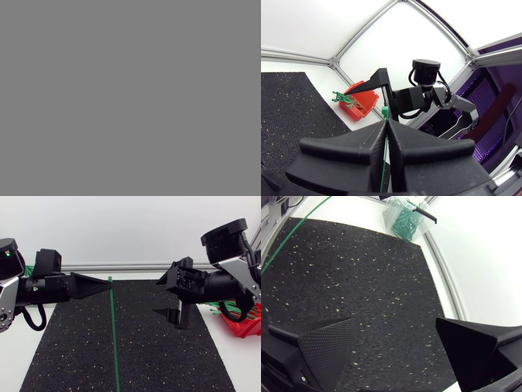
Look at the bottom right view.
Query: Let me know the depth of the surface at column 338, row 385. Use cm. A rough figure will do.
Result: That's 19 cm.
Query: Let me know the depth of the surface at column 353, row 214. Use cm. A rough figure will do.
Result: That's 44 cm.
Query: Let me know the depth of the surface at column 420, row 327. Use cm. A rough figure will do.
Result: That's 34 cm.
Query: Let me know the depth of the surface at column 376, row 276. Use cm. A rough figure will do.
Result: That's 35 cm.
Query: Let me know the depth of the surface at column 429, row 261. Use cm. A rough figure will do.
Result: That's 55 cm.
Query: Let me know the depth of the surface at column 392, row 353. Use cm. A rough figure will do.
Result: That's 27 cm.
